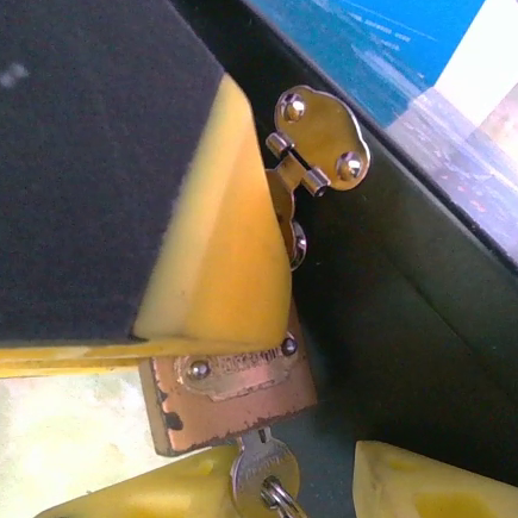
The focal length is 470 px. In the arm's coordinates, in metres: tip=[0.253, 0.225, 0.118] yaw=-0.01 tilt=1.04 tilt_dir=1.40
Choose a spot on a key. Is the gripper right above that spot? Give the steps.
Key: at (263, 469)
Going straight down, the gripper lands at: (301, 464)
Error right in the image ≈ -0.010 m
Error up in the image ≈ -0.003 m
Image right, in the arm's axes = (cos(yaw), sin(yaw)) = (cos(-0.01), sin(-0.01)) = (1.000, -0.010)
Image up, in the arm's axes = (-sin(yaw), cos(yaw)) = (0.010, 1.000)
Move = error right * image right + error up * image up = -0.010 * (1.000, -0.010) + (-0.003) * (0.010, 1.000) = (-0.010, -0.003) m
Target = tip + move = (0.253, 0.225) + (-0.010, -0.003) = (0.243, 0.222) m
Distance to move = sqrt((-0.010)^2 + (-0.003)^2) = 0.010 m
Lined up (within 0.02 m)? 0.010 < 0.02, so yes
